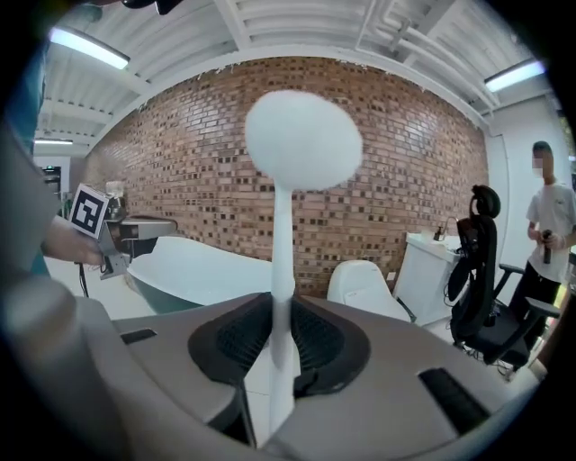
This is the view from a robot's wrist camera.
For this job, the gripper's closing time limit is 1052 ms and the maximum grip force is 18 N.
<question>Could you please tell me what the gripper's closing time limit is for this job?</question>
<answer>The gripper's closing time limit is 1052 ms.</answer>
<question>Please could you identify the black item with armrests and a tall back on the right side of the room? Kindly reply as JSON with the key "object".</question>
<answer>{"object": "office chair"}</answer>
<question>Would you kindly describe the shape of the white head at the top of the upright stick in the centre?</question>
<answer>Rounded, like an oval</answer>
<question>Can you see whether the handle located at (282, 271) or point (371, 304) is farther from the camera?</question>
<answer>Point (371, 304).</answer>
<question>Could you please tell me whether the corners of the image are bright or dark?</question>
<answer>The corners of the image are dark, as is common with a wide fisheye view.</answer>
